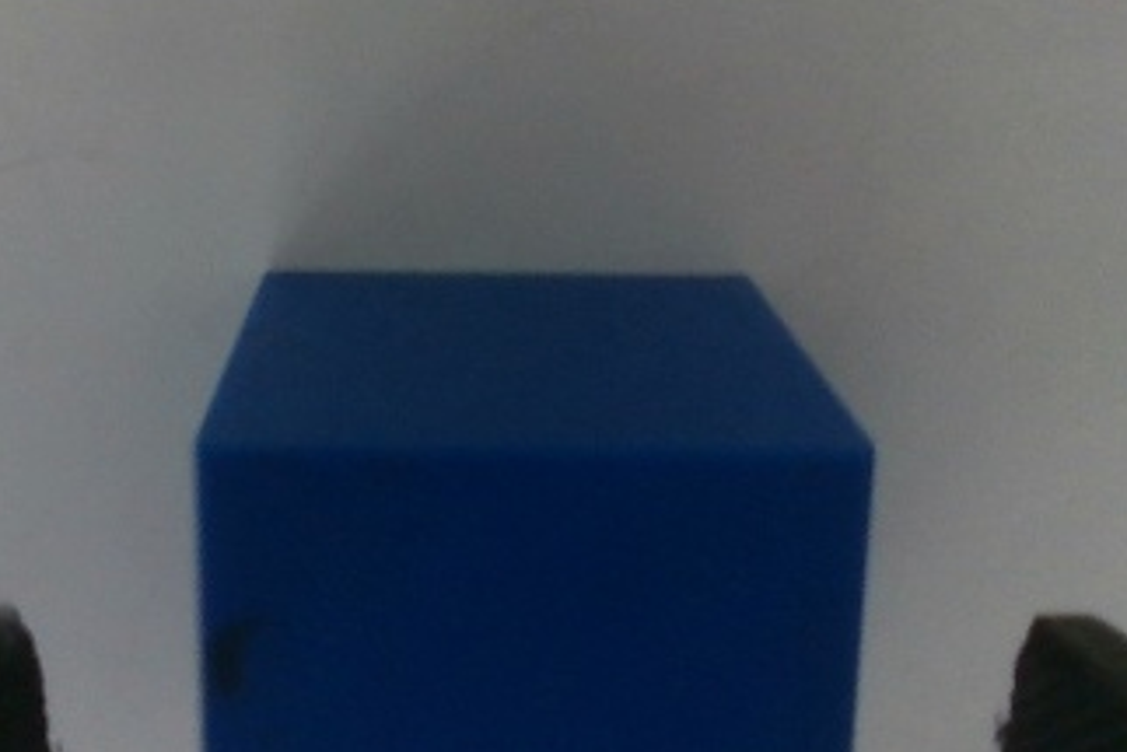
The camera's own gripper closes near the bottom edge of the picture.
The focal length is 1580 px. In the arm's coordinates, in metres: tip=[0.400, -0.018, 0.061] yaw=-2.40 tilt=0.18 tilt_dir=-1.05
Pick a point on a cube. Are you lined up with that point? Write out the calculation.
Cube: at (526, 592)
Going straight down, the gripper lands at: (515, 736)
Error right in the picture ≈ 0.001 m
Error up in the picture ≈ 0.011 m
Picture right, in the arm's axes = (cos(yaw), sin(yaw)) = (cos(-2.40), sin(-2.40)) = (-0.737, -0.675)
Picture up, in the arm's axes = (-sin(yaw), cos(yaw)) = (0.675, -0.737)
Move = error right × picture right + error up × picture up = 0.001 × (-0.737, -0.675) + 0.011 × (0.675, -0.737) = (0.007, -0.009) m
New position = tip + move = (0.400, -0.018) + (0.007, -0.009) = (0.407, -0.027) m
Distance to move = √(0.007² + (-0.009)²) = 0.011 m
Lined up (within 0.02 m)? 0.011 < 0.02, so yes
